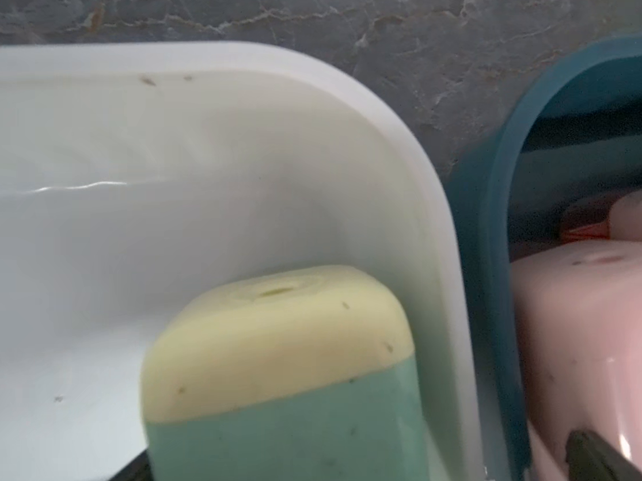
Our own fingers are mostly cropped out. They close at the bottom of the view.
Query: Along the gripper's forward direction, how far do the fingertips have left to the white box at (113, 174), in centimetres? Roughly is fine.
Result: 6 centimetres
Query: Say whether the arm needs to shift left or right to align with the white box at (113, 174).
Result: Left
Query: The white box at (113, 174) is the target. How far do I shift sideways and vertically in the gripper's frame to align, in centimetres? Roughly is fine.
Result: Left 9 centimetres, then up 5 centimetres
